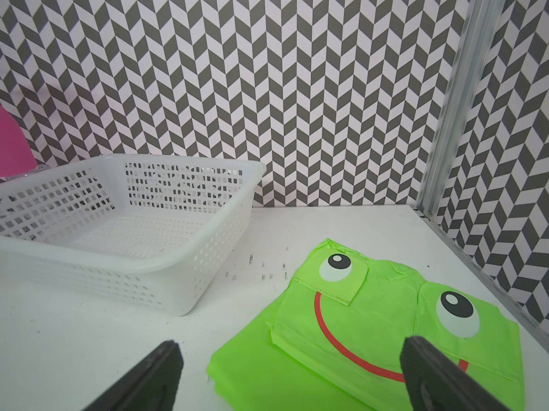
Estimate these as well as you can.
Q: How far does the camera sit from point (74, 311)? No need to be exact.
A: About 25 cm.
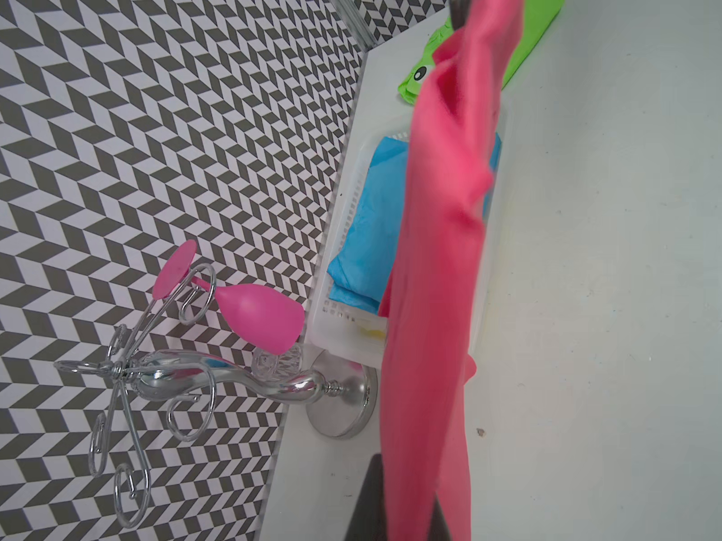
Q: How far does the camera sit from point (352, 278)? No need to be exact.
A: About 48 cm.
